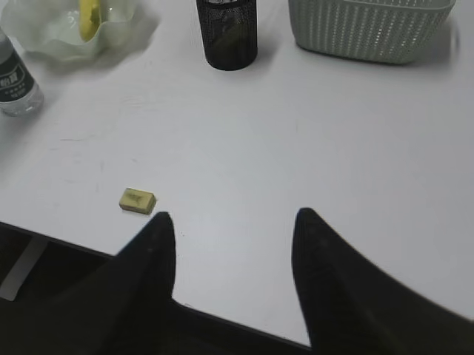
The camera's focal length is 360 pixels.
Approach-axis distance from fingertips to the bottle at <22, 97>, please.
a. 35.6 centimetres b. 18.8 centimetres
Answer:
a. 35.6 centimetres
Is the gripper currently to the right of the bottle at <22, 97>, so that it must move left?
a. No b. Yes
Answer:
b. Yes
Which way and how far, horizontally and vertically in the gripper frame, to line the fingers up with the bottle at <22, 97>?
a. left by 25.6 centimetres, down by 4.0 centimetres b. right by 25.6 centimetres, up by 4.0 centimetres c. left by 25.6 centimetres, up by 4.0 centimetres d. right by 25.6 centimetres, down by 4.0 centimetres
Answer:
a. left by 25.6 centimetres, down by 4.0 centimetres
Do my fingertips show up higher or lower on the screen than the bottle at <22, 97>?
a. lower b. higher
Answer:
a. lower
